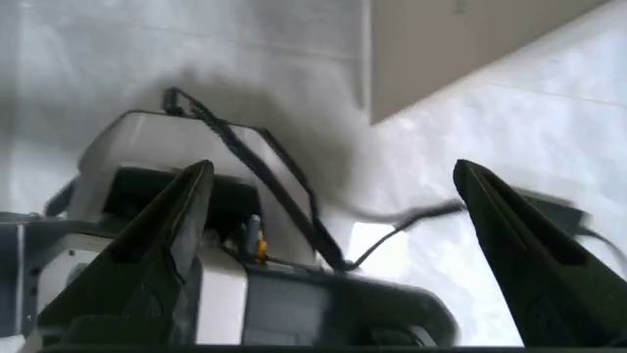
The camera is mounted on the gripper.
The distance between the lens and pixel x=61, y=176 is 33 inches.
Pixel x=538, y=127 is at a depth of 28 inches.
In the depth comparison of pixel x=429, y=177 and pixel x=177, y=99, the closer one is pixel x=177, y=99.
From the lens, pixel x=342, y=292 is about 12 inches away.
